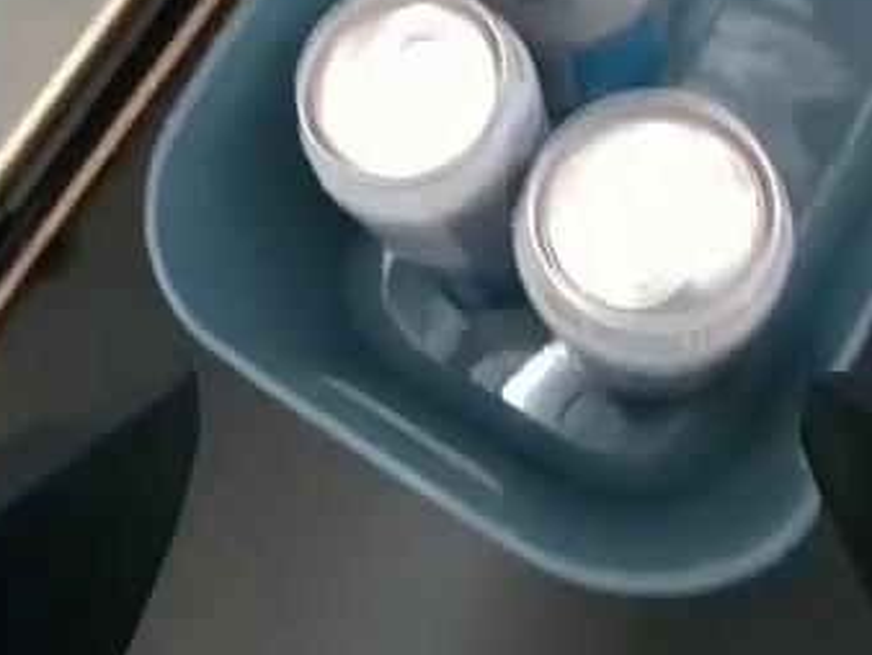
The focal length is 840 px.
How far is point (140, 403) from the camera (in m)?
0.090
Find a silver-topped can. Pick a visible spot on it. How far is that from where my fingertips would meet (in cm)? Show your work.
Where the fingertips would meet: at (506, 411), depth ~ 11.0 cm
Silver-topped can: at (654, 230), depth ~ 18.6 cm
Ahead = object depth - fingertip depth = 18.6 - 11.0 = 7.6 cm
Right of the fingertips ~ 4.0 cm
Down from the fingertips ~ -2.7 cm
Total distance = sqrt(ahead**2 + right**2 + down**2) = sqrt(7.6**2 + 4.0**2 + (-2.7)**2) = 9.0 cm
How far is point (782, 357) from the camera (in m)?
0.281
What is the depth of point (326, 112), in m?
0.213
